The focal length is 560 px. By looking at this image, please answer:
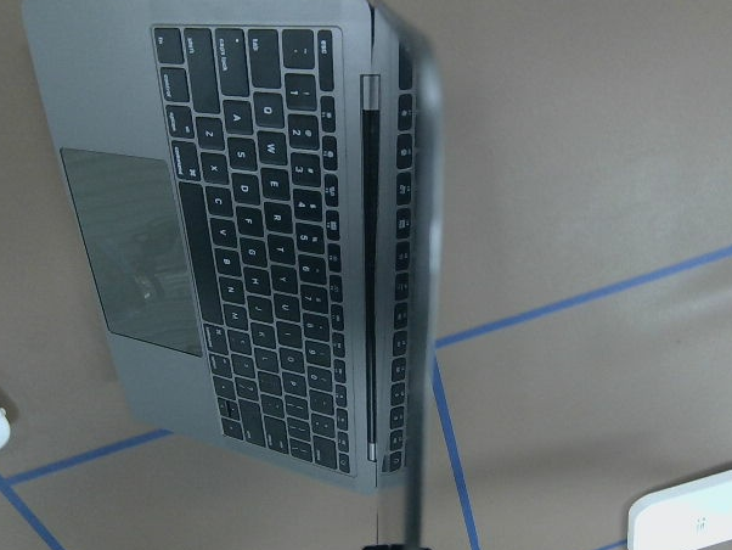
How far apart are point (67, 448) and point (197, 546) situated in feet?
0.590

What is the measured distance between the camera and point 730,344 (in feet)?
1.921

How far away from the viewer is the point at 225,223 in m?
0.320

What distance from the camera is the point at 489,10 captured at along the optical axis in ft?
1.264

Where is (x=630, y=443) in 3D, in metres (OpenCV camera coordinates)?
(0.294, 0.187, 0.630)

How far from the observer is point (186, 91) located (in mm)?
290

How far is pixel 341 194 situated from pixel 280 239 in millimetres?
48

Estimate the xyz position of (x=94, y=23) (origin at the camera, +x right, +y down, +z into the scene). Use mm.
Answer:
(-143, -132, 295)

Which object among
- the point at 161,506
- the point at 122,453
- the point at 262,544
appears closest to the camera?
the point at 122,453

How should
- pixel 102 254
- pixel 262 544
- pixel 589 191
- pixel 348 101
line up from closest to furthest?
pixel 348 101 < pixel 102 254 < pixel 589 191 < pixel 262 544

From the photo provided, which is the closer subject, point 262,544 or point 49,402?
point 49,402

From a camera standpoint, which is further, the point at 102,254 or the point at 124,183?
the point at 102,254

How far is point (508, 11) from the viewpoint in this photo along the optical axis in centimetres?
38.8

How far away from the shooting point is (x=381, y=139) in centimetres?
27.4

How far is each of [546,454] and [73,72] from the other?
0.558 m

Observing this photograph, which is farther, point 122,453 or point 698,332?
point 698,332

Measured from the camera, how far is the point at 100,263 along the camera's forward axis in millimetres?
374

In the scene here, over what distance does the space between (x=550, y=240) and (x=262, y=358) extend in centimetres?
26.8

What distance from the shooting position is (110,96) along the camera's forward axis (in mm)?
310

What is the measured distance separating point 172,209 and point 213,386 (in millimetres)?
130

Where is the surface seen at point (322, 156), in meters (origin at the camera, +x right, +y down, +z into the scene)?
(-0.022, -0.059, 0.280)

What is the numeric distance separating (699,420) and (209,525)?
54.4 cm

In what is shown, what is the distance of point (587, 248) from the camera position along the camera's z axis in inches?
19.46
